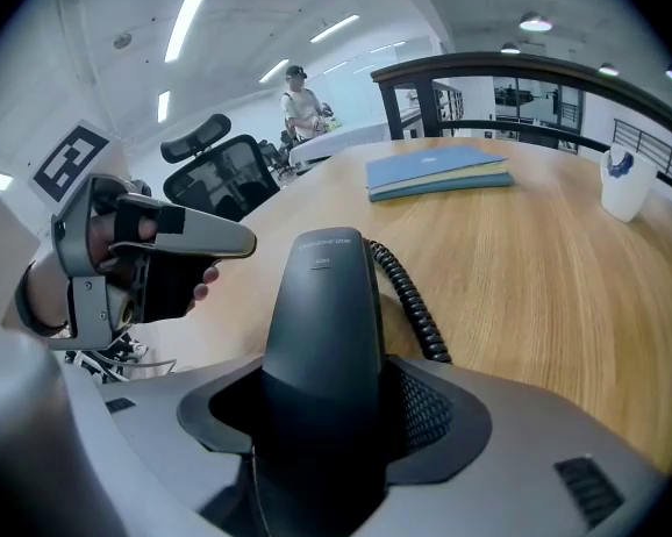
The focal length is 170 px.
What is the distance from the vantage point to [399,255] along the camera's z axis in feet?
0.534

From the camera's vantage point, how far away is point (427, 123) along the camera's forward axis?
0.496 meters

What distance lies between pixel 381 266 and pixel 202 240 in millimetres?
146

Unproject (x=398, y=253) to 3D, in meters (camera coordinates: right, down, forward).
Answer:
(0.060, -0.014, 0.164)

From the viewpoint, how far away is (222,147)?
670 mm

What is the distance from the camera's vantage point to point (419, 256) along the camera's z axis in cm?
15.4

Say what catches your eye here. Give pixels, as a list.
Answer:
- black coiled cord (410, 296)

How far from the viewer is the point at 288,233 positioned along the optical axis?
0.870 ft

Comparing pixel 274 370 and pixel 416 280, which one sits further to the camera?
pixel 416 280

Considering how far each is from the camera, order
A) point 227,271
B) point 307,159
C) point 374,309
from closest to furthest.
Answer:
1. point 374,309
2. point 227,271
3. point 307,159

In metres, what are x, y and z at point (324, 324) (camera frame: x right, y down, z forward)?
(-0.006, 0.029, 0.087)

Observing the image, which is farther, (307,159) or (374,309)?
(307,159)

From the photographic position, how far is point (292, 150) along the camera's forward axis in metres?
1.452

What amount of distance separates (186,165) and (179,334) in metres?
0.843

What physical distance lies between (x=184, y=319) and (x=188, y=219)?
20.0 cm

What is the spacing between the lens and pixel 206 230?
0.110 meters

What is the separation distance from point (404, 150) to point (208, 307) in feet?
1.734

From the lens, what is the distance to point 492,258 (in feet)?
0.406
